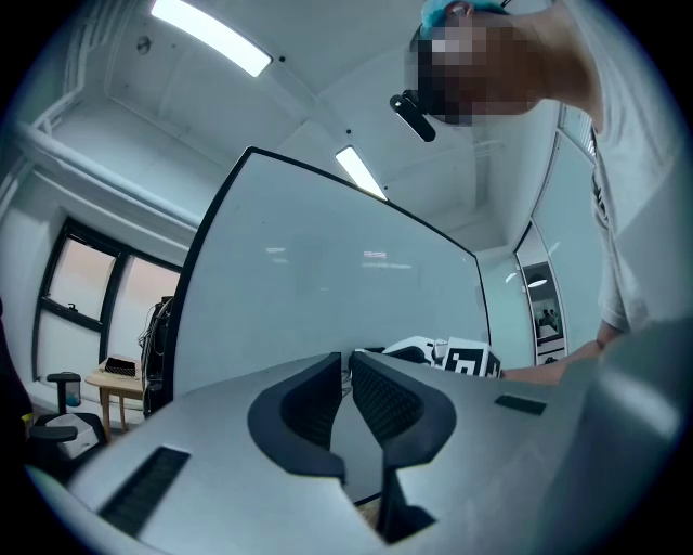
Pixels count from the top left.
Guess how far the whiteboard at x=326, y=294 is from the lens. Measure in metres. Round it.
~0.33 m
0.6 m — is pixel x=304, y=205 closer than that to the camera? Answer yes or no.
yes
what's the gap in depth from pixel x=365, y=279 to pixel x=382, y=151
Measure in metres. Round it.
~1.46 m
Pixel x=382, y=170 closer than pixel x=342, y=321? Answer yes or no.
no
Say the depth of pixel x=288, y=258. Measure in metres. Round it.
~0.32 m
